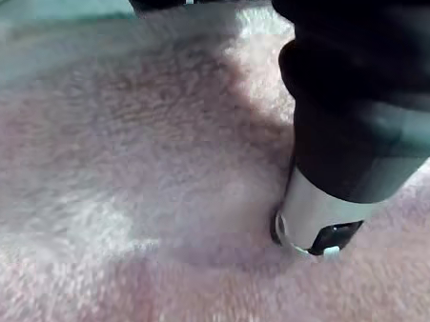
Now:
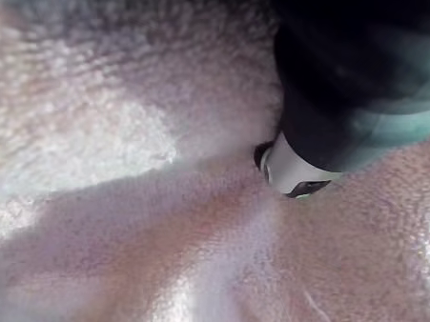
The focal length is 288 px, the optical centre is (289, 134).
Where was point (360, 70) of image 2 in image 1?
on the gripper
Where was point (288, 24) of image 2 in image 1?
on the gripper
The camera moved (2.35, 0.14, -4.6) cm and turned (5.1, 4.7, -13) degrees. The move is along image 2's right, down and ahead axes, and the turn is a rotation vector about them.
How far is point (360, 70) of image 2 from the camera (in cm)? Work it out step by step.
In image 1: it moves with the camera, so can't triangulate
Depth ≈ 6.0 cm
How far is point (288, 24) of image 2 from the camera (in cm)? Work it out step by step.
In image 1: it moves with the camera, so can't triangulate
Depth ≈ 6.5 cm
